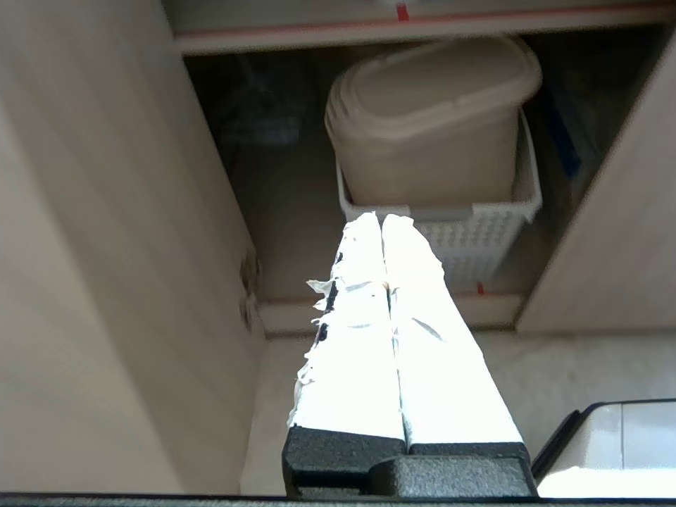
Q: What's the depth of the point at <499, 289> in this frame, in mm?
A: 734 millimeters.
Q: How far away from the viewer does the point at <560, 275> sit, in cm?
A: 59.0 centimeters.
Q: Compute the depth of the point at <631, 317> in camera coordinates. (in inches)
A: 27.0 inches.
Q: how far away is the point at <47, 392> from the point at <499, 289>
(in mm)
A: 631 millimeters.
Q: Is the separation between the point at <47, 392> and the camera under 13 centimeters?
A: No.
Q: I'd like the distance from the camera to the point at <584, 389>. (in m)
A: 0.717 meters.
